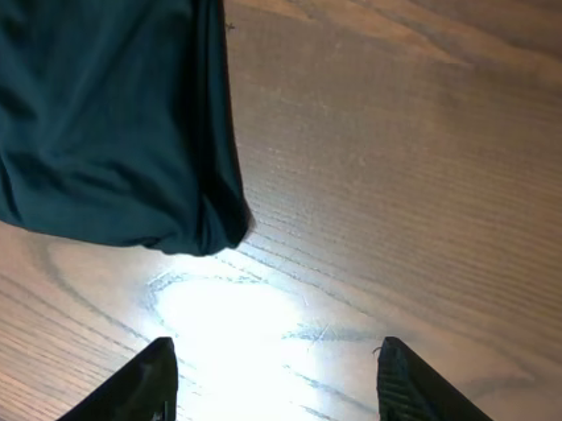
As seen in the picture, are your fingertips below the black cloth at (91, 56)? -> Yes.
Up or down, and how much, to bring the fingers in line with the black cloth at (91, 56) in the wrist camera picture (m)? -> Jog 0.047 m up.
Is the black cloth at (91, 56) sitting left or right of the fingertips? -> The answer is left.
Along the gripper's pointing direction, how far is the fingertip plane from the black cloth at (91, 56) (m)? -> It's 0.259 m.
